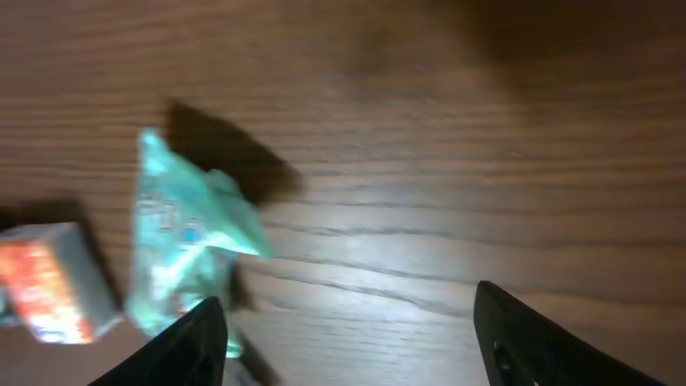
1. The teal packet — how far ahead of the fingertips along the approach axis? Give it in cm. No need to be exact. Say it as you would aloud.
Six centimetres.
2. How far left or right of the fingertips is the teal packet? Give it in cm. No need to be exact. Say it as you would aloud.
Left: seven centimetres.
